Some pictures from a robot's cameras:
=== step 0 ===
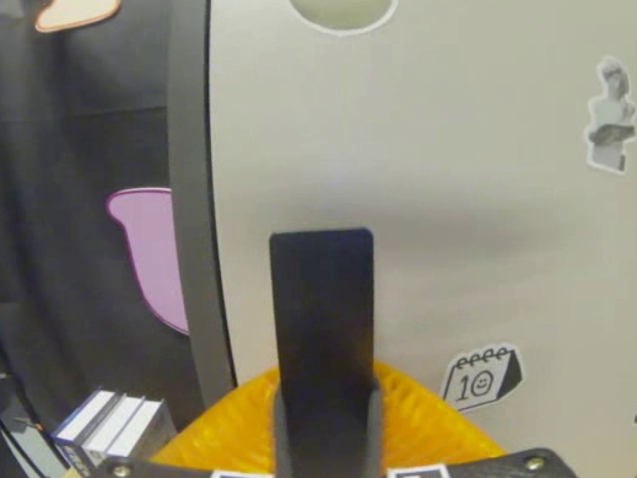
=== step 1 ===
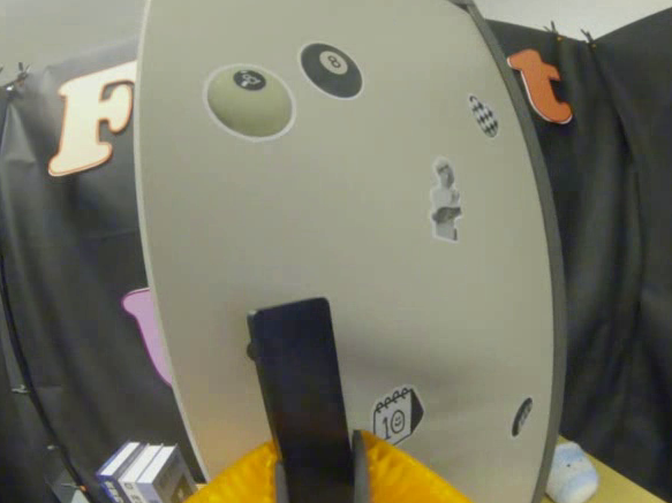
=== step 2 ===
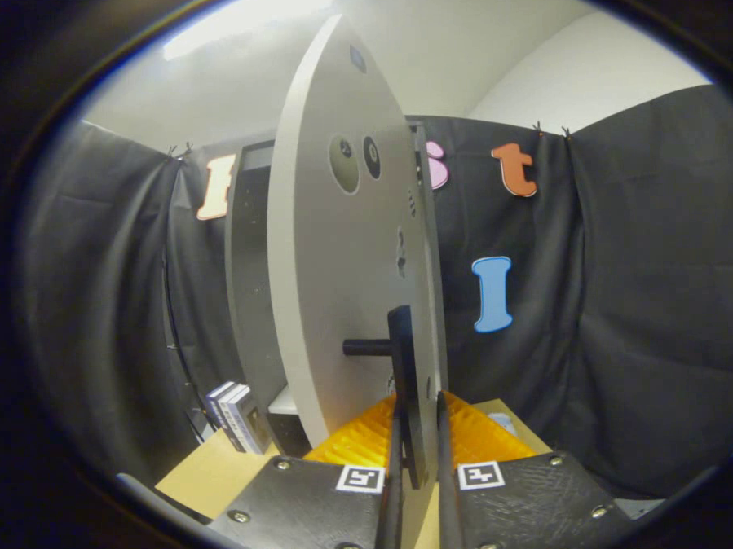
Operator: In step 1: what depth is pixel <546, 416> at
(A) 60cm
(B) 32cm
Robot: B
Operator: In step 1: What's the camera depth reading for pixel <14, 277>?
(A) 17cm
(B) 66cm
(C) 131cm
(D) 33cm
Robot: B
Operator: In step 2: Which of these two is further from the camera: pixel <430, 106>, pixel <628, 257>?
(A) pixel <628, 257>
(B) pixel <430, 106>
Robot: B
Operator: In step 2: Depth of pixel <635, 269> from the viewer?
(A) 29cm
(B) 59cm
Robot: B
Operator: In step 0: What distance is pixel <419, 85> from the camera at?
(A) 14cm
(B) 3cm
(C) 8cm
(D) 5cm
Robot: A
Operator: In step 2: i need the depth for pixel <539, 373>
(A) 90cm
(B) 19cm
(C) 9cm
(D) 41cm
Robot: A
